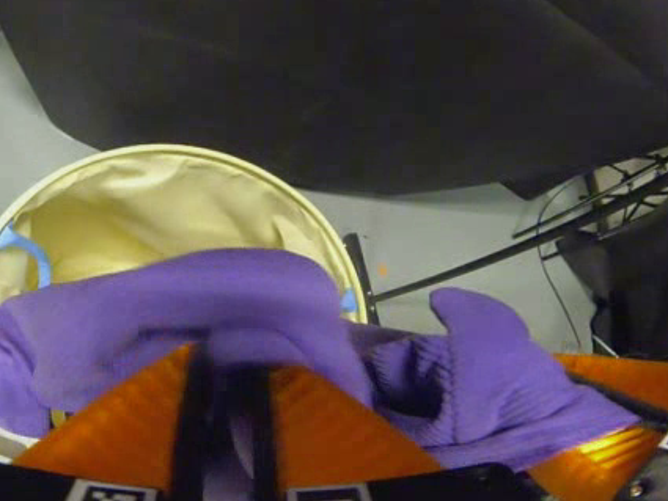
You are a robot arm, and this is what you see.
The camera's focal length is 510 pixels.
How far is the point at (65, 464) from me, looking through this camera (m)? roughly 0.084 m
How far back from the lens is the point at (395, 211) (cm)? roughly 109.6 cm
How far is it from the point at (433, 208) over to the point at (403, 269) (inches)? roughly 6.9 in
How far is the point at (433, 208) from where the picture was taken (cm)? roughly 113.2 cm
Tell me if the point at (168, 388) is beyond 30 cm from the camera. nope
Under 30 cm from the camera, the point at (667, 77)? nope
